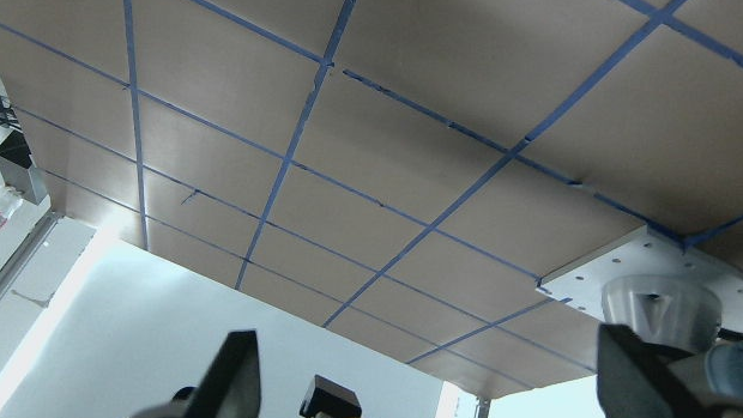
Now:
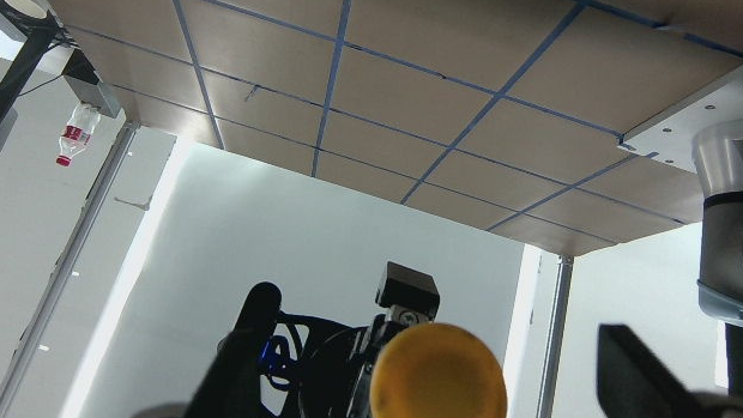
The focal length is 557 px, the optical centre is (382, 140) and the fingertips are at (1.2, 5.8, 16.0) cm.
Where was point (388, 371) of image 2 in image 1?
out of view
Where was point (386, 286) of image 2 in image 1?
[313, 396]
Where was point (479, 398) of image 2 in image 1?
out of view
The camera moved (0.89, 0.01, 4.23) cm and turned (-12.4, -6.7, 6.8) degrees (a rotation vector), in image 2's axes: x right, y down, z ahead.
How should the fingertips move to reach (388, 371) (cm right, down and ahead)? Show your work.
In image 1: out of view, so can't triangulate
Depth by eye ≈ 15.2 cm
Right of the camera = (x − centre x) × depth ÷ focal length = (388 − 382) × 15.2 ÷ 557 = 0.2 cm
Down from the camera = (y − centre y) × depth ÷ focal length = (371 − 140) × 15.2 ÷ 557 = 6.3 cm
From the fingertips = (right, down, depth) − fingertips = (0.2, 6.3, 15.2) − (1.2, 5.8, 16.0) = (-1.0, 0.5, -0.8) cm
If I closed now, would that point be between the fingertips? yes
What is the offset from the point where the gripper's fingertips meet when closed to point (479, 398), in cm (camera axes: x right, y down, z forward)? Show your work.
In image 1: out of view, so can't triangulate
Depth by eye ≈ 15.1 cm
Right of the camera = (x − centre x) × depth ÷ focal length = (479 − 382) × 15.1 ÷ 557 = 2.6 cm
Down from the camera = (y − centre y) × depth ÷ focal length = (398 − 140) × 15.1 ÷ 557 = 7.0 cm
From the fingertips = (right, down, depth) − fingertips = (2.6, 7.0, 15.1) − (1.2, 5.8, 16.0) = (1.4, 1.2, -0.9) cm
If I closed now, would that point be between the fingertips? maybe
